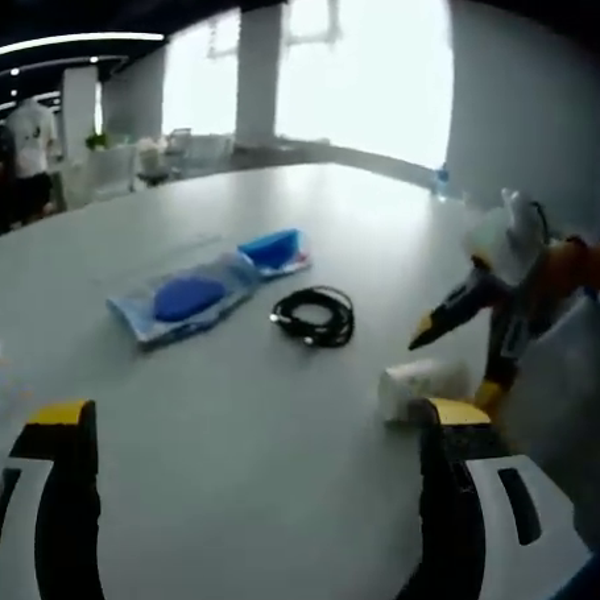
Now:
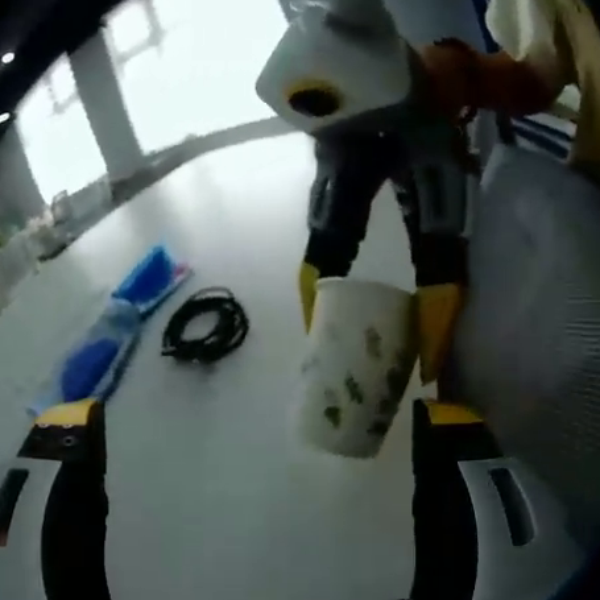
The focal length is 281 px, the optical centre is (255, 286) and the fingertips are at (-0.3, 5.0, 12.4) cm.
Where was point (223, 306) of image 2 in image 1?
[338, 309]
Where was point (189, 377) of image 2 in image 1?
[292, 350]
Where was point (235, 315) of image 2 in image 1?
[344, 321]
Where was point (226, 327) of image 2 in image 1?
[335, 325]
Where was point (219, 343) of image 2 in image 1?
[327, 335]
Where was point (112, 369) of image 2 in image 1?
[217, 310]
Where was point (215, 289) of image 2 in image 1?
[336, 292]
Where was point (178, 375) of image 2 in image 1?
[283, 344]
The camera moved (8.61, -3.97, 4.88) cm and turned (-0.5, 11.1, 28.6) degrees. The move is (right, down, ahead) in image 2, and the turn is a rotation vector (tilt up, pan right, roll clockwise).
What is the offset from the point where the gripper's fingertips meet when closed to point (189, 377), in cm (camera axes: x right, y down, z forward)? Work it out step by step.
Same point in image 1: (292, 350)
Lens distortion: too large to triangulate
Depth ≈ 28.7 cm
Right of the camera ≈ -7.2 cm
Down from the camera ≈ 9.9 cm
Offset = (right, down, depth) − fingertips = (-7.2, 9.9, 28.7) − (-0.3, 5.0, 12.4) = (-6.9, 4.9, 16.3) cm
Would the fingertips close on that exact spot? no
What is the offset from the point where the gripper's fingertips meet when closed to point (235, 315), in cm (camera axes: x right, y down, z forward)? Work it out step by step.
Same point in image 1: (344, 321)
Lens distortion: too large to triangulate
Depth ≈ 33.8 cm
Right of the camera = (x − centre x) × depth ÷ focal length = (235 − 255) × 33.8 ÷ 281 = -2.4 cm
Down from the camera = (y − centre y) × depth ÷ focal length = (315 − 286) × 33.8 ÷ 281 = 3.5 cm
Offset = (right, down, depth) − fingertips = (-2.4, 3.5, 33.8) − (-0.3, 5.0, 12.4) = (-2.1, -1.5, 21.4) cm
Would the fingertips close on that exact spot? no
